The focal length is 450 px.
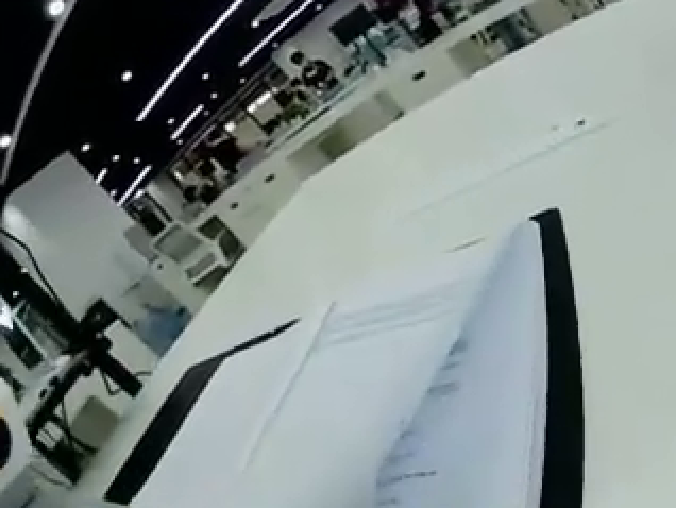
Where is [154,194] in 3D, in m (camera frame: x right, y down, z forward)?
(-2.240, -0.801, 5.229)

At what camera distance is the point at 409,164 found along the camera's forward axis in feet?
2.09

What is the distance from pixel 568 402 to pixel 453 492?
6.1cm

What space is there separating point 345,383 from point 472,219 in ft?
0.58

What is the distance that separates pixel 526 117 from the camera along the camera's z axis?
0.48m

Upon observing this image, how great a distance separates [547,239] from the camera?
267 mm

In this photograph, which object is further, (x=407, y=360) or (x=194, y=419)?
(x=194, y=419)

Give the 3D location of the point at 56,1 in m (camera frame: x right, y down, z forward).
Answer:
(-1.856, -1.915, 2.352)

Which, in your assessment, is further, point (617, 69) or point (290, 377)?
point (617, 69)

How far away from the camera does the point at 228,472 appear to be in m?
0.27

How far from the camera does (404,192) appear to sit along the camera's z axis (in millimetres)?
547

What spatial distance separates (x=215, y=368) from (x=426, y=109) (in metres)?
0.69

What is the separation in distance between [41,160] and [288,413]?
549.5cm

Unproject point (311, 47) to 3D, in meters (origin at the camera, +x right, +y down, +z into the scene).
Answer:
(-0.287, -2.859, 5.731)

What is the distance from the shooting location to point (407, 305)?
305 mm

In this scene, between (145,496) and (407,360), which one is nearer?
(407,360)

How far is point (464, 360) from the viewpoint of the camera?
21.9cm

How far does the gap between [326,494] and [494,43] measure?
470.1 cm

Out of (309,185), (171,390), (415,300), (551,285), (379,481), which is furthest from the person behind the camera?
(309,185)

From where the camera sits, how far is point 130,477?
1.307 feet

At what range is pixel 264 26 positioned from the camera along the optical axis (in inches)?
226.60

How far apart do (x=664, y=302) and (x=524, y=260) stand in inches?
3.90

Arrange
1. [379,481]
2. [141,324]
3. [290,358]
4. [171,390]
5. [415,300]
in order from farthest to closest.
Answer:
[141,324] → [171,390] → [290,358] → [415,300] → [379,481]
